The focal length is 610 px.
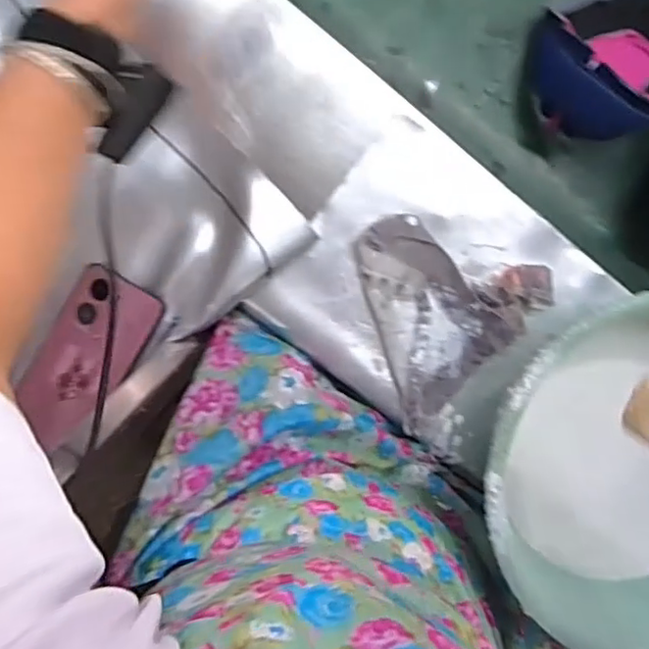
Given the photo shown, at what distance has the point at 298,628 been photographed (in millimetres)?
249

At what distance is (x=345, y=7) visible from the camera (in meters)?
0.582

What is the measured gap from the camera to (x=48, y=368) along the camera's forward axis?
1.821 feet

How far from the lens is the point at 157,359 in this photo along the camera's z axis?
1.771 feet

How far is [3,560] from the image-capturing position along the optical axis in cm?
18.5

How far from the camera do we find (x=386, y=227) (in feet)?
1.850

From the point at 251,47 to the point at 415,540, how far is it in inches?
17.33

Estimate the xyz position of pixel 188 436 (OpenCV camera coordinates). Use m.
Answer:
(-0.108, 0.090, 0.521)

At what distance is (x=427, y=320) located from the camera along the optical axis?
0.579 meters

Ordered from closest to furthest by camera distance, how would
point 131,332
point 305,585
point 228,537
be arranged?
1. point 305,585
2. point 228,537
3. point 131,332

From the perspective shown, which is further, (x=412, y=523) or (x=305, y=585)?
(x=412, y=523)

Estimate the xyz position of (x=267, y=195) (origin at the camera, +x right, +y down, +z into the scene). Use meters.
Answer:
(-0.050, -0.118, 0.557)

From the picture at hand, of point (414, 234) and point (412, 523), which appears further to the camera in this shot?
point (414, 234)

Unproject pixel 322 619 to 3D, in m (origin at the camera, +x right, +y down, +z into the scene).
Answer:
(0.000, 0.122, 0.265)

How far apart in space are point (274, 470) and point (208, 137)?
0.295 m

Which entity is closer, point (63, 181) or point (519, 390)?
point (63, 181)

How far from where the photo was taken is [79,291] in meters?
0.555

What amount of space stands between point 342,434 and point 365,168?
24.8cm

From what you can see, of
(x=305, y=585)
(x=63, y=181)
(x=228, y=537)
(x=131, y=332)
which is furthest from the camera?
(x=131, y=332)

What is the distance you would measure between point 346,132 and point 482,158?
13.8cm

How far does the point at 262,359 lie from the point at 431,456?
0.195 m

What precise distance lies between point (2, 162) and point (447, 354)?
0.398 metres

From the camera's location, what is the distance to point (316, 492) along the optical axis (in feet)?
1.610
